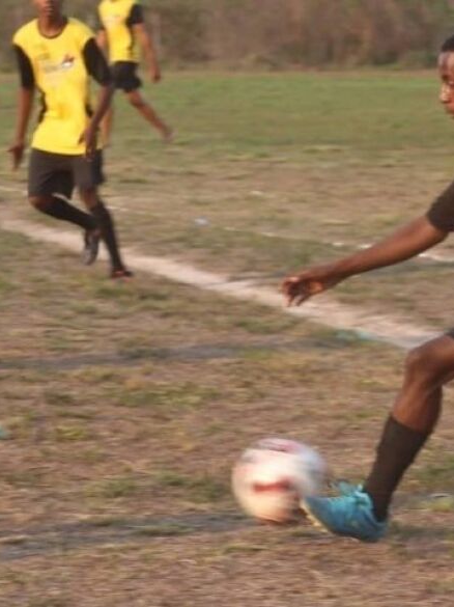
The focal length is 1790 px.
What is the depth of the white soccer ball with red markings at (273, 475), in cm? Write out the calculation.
Edges: (230, 480), (325, 480)
True size ≈ 28.1 cm
Size in pixels = 325 − 230 = 95 px
Distance = focal length × true size / size in pixels = 1790 × 28.1 / 95 = 529.5 cm
